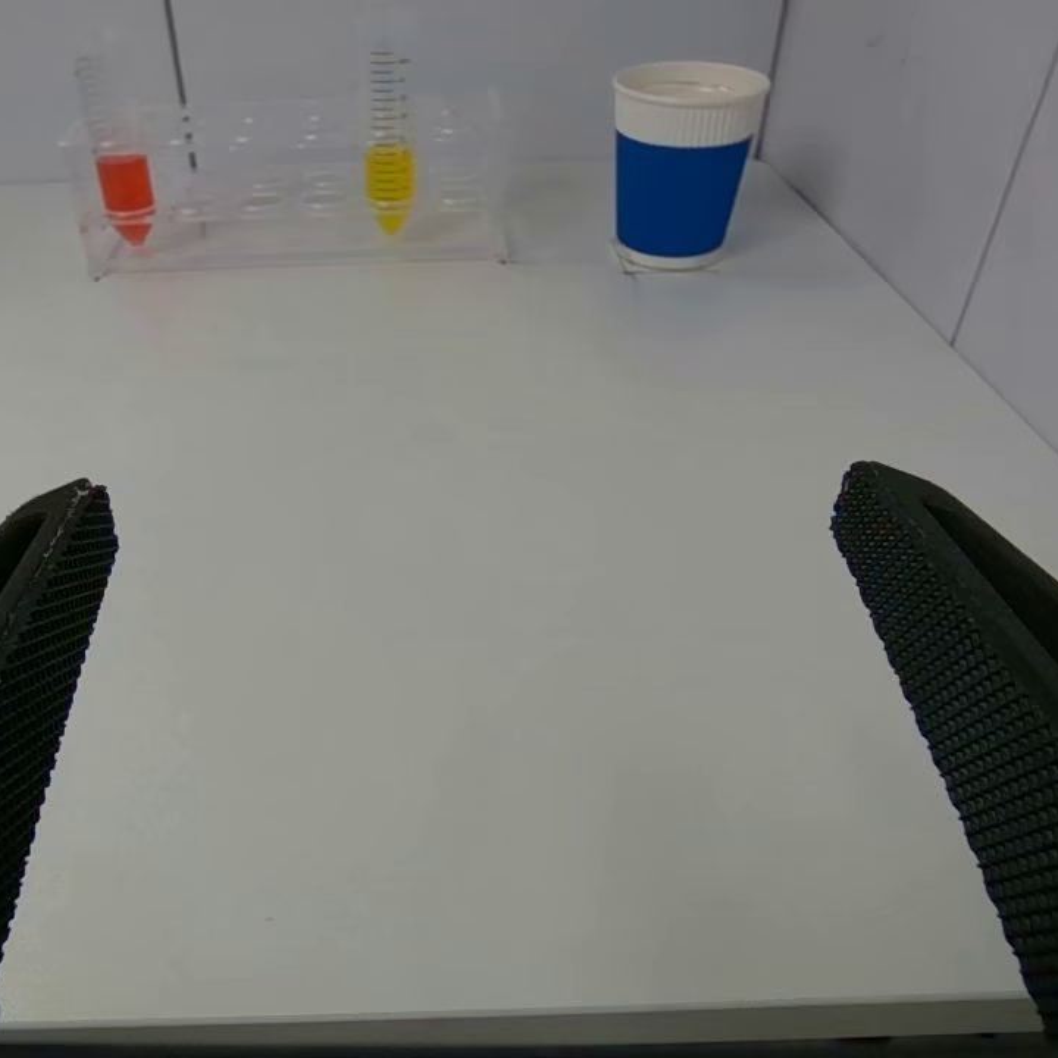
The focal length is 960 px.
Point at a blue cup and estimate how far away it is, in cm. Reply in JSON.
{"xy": [691, 105], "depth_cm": 45.5}
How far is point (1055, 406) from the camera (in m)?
0.37
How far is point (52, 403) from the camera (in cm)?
42.7
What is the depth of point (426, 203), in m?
0.53
